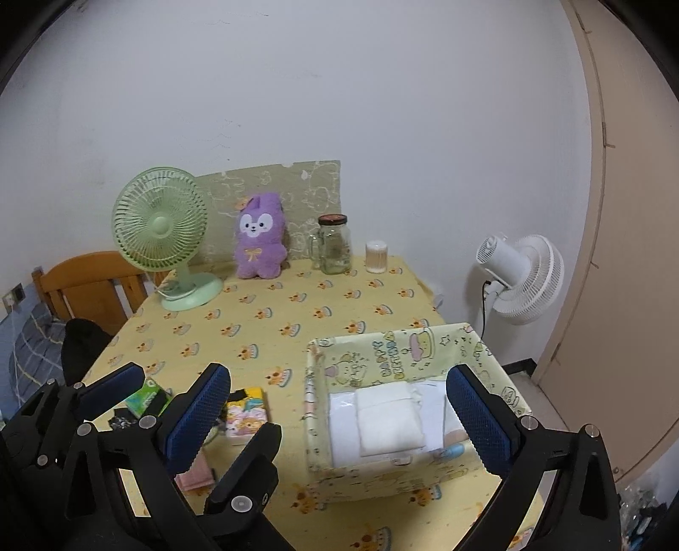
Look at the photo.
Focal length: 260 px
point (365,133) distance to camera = 24 in
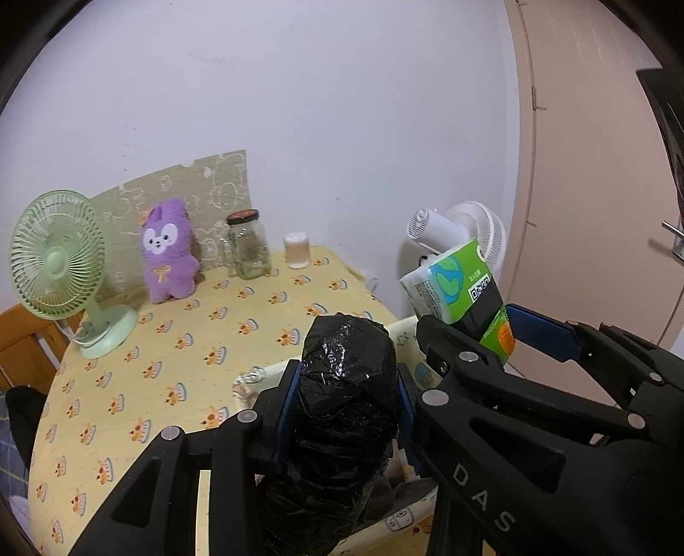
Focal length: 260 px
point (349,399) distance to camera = 3 in
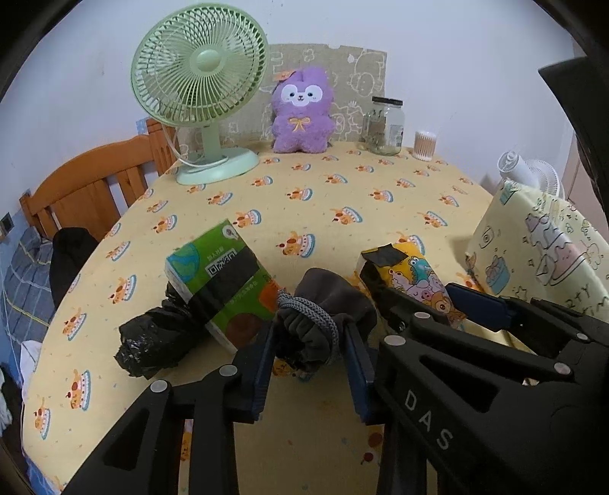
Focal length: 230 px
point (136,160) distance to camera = 19 in
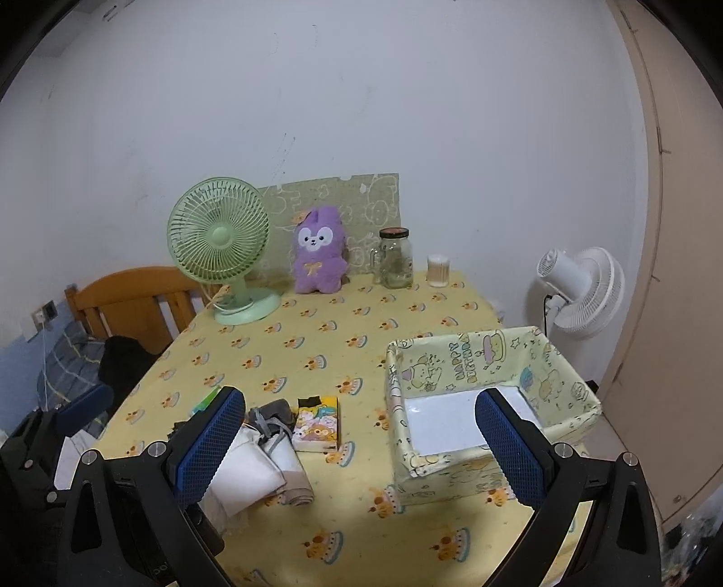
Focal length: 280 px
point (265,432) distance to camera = 11 in
